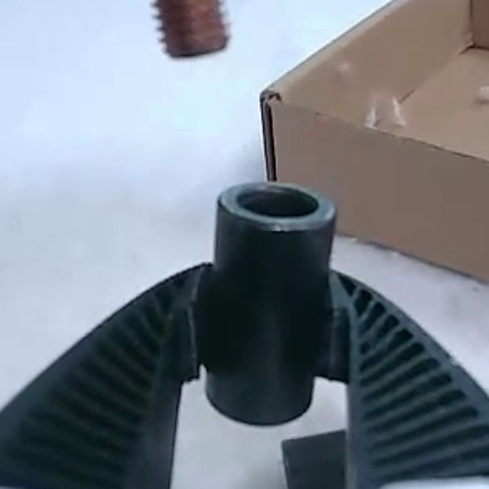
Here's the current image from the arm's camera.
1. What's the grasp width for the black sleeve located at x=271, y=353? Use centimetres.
2.3
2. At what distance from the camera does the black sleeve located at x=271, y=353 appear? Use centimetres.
12.2
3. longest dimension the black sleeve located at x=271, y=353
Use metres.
0.043
